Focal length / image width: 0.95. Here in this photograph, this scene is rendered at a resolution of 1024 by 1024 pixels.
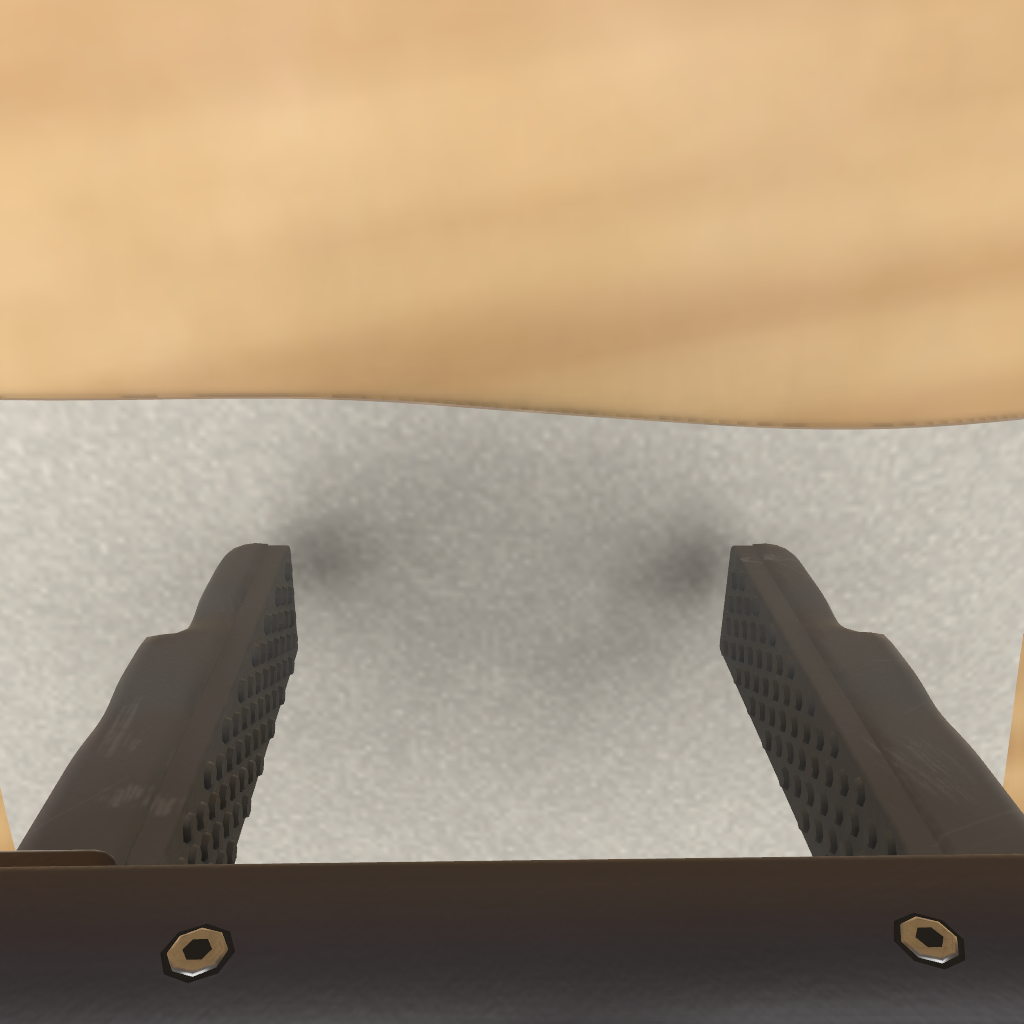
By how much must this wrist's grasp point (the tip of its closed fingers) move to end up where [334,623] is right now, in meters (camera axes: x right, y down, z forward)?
(-0.033, 0.006, 0.018)

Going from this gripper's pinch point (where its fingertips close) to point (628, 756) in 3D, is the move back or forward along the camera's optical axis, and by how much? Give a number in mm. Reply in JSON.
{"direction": "forward", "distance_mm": 33}

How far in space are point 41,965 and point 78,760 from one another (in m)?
0.04

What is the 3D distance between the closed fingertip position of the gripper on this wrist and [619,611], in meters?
0.03

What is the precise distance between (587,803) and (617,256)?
11.0 centimetres

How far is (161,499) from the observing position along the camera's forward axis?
17.0cm

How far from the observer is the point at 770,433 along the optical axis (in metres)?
0.17

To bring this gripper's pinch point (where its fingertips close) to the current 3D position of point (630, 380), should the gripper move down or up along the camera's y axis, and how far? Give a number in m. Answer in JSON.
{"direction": "up", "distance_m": 0.037}

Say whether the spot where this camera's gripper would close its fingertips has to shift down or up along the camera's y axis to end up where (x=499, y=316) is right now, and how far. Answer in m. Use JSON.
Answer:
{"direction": "up", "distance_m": 0.046}

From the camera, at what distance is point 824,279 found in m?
0.16

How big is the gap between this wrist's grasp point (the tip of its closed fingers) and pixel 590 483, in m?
0.03

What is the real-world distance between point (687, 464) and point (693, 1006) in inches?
4.59

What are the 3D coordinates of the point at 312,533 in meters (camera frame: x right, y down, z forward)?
(-0.035, 0.004, 0.174)

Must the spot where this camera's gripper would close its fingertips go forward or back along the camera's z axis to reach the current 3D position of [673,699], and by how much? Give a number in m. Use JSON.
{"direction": "forward", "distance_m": 0.028}

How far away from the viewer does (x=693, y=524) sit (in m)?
0.17

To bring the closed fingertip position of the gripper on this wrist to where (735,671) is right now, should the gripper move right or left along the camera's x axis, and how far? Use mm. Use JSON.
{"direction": "right", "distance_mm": 35}

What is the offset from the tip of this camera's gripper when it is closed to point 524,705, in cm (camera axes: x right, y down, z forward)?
(0.3, 2.3, 2.7)

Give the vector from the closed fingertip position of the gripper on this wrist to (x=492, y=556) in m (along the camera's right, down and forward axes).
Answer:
(-0.003, -0.006, 0.014)

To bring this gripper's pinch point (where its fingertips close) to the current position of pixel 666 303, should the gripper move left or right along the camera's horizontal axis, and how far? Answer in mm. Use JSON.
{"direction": "right", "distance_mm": 26}

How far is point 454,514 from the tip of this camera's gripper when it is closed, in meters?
0.02
